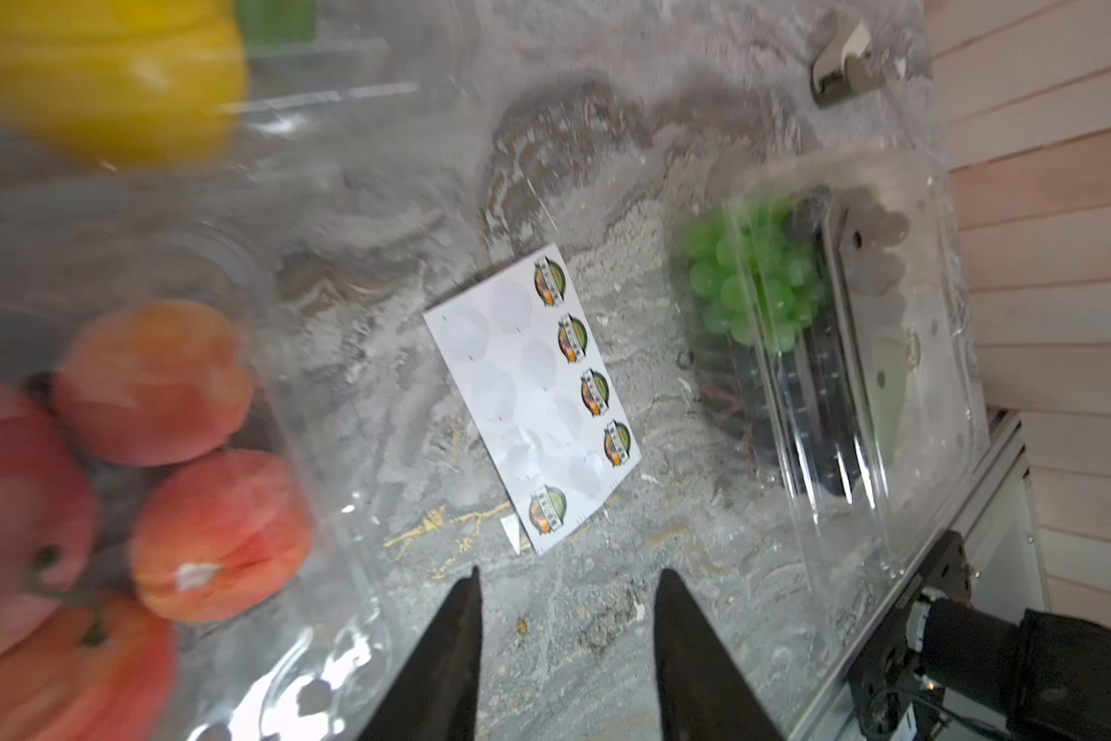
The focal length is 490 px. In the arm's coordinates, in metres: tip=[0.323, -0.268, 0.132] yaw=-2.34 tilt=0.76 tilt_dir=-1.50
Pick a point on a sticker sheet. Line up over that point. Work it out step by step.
Sticker sheet: at (536, 393)
Spot straight below the gripper: (407, 470)
Error right in the image ≈ 0.057 m
Error up in the image ≈ 0.027 m
Image right, in the arm's axes = (cos(yaw), sin(yaw)) = (cos(-2.34), sin(-2.34)) = (-0.696, -0.718)
Image up, in the arm's axes = (-sin(yaw), cos(yaw)) = (0.718, -0.696)
Move = error right · image right + error up · image up = 0.057 · (-0.696, -0.718) + 0.027 · (0.718, -0.696) = (-0.020, -0.060) m
Goal = tip + move = (0.323, -0.268) + (-0.020, -0.060) = (0.303, -0.328) m
Distance to move = √((-0.020)² + (-0.060)²) = 0.063 m
Lined up before moving (within 0.02 m)? 0.063 ≥ 0.02, so no
